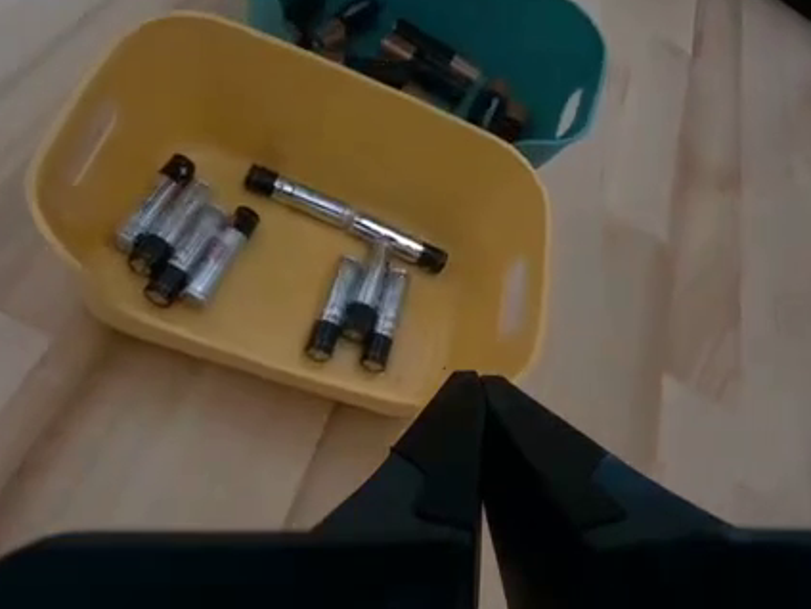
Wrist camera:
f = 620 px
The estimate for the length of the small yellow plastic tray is 0.16 m.
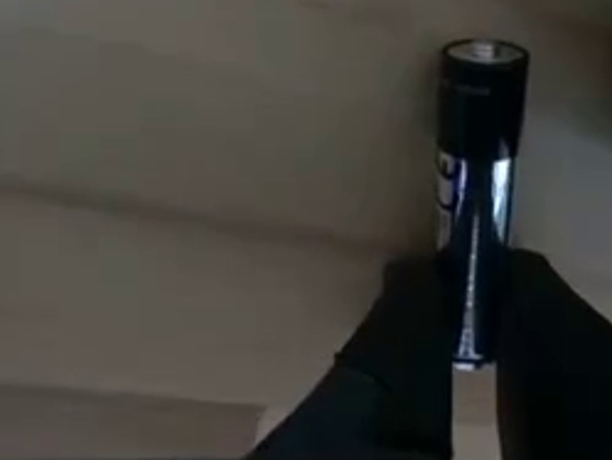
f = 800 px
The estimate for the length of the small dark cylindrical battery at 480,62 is 0.04 m.
